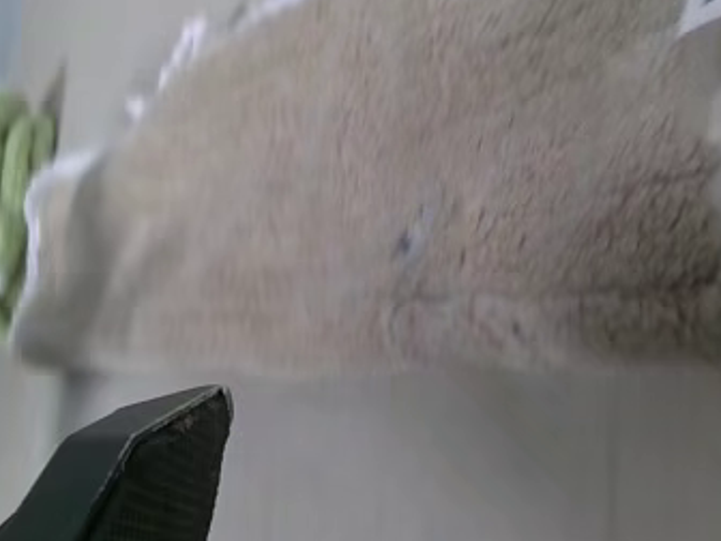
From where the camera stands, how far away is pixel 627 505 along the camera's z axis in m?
0.119

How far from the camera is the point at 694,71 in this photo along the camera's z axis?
95 mm

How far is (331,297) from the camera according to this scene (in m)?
0.165

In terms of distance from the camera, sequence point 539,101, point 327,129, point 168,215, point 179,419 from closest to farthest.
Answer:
point 179,419, point 539,101, point 327,129, point 168,215

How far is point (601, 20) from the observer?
4.38 inches

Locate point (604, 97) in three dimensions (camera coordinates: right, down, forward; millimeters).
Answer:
(31, -22, 106)

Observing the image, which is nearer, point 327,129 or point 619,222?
point 619,222

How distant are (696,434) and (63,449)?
0.254ft

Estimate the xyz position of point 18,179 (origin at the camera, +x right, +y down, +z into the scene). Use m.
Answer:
(-0.218, -0.057, 0.564)

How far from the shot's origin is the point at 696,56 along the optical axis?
0.095 meters

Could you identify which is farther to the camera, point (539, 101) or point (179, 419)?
point (539, 101)

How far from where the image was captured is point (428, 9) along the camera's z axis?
5.75 inches

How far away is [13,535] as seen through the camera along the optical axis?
65 mm

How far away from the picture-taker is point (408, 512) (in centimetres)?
16.2

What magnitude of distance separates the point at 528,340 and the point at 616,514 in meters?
0.029

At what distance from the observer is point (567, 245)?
113 mm

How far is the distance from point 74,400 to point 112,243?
10.4 cm

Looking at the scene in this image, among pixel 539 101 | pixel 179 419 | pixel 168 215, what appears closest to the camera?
pixel 179 419

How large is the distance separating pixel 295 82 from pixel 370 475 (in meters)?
0.085

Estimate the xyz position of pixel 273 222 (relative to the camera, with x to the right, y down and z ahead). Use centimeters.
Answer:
(-1.8, -1.0, 18.8)

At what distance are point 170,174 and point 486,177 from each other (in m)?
0.139

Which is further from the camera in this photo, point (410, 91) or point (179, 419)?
point (410, 91)
